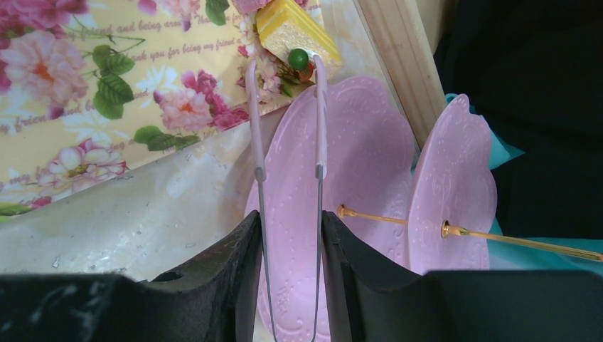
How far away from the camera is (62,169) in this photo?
5.93 inches

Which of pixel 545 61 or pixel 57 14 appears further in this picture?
pixel 545 61

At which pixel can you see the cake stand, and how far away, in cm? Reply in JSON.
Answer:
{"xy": [363, 157], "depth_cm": 33.2}

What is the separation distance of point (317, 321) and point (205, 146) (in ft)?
0.657

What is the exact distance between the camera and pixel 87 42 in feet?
0.499

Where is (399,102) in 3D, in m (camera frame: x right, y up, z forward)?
(0.120, 0.087, 0.376)

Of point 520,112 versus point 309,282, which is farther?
point 520,112

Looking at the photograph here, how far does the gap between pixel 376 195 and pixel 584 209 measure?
0.625 ft

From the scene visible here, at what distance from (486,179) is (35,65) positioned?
34.1 cm

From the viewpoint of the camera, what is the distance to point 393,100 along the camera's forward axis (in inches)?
14.66

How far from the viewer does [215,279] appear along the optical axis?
0.227 feet

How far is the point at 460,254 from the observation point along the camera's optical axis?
0.278 meters

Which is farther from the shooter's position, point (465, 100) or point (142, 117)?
point (465, 100)

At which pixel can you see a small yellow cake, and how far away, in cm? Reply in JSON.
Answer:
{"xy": [294, 25], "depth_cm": 19.8}

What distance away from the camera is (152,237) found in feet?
0.616

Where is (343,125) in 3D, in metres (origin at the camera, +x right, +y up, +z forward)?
(0.041, 0.046, 0.303)

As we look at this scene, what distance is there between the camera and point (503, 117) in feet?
1.205

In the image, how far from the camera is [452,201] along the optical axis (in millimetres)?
256

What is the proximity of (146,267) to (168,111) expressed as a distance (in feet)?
0.314
